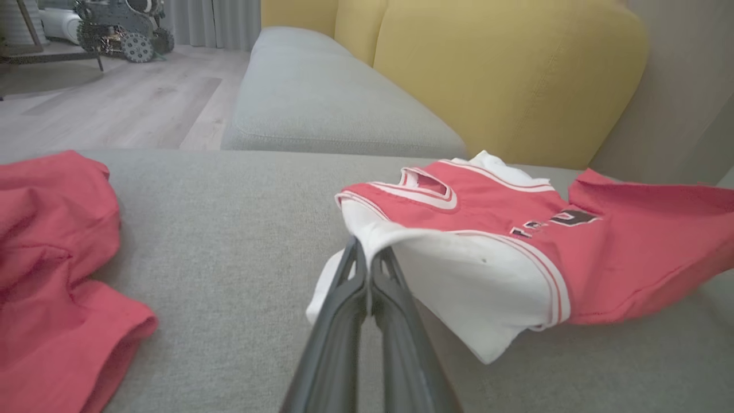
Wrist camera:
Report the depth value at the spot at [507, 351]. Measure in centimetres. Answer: approx. 19.1 centimetres
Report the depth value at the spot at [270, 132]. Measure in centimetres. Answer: approx. 53.6 centimetres
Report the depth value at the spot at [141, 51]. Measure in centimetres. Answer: approx. 200.1 centimetres
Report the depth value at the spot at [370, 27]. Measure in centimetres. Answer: approx. 147.8 centimetres
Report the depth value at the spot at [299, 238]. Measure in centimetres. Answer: approx. 24.2 centimetres
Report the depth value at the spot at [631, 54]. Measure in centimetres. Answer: approx. 55.4 centimetres
